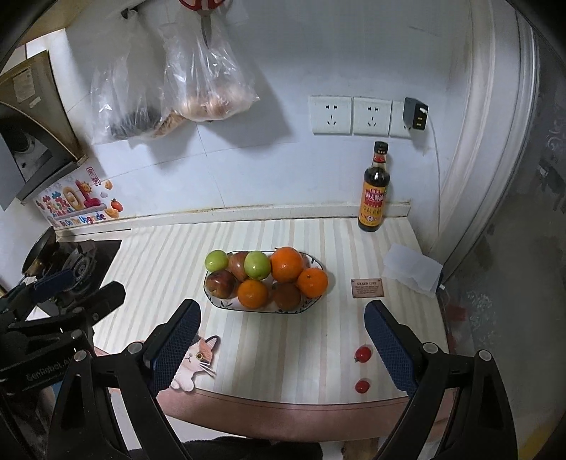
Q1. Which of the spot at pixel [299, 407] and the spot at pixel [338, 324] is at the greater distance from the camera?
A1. the spot at pixel [338, 324]

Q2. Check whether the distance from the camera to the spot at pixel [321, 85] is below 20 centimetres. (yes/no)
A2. no

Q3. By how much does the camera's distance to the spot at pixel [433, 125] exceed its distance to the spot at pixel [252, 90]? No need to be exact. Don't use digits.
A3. six centimetres

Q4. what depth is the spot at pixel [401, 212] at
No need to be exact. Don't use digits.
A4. fifty-nine centimetres

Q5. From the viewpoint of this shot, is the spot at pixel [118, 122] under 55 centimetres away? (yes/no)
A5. yes

